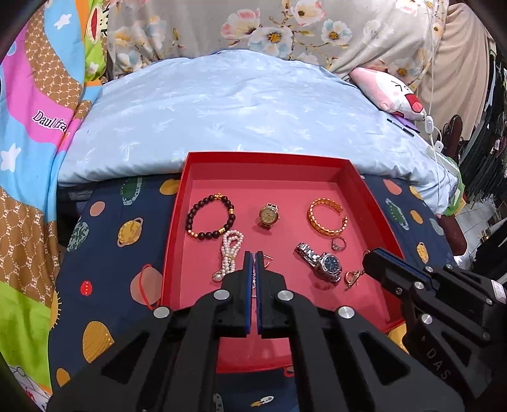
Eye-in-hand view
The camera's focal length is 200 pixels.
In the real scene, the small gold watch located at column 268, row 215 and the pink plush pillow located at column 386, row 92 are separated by 34.9 inches, point to point.
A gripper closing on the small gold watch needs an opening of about 1.1 inches.
